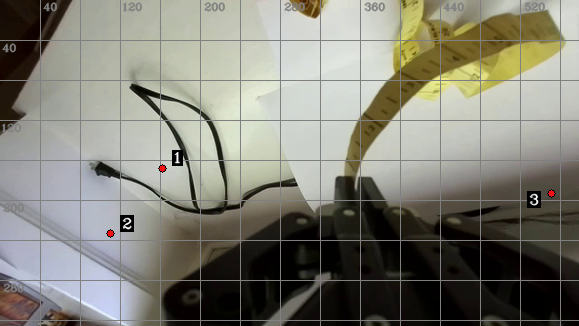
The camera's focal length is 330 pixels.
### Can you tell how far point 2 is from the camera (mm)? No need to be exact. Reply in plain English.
617 mm or so.

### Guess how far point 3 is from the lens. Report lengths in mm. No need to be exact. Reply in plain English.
330 mm from the camera.

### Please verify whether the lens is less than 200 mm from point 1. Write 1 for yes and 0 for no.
0

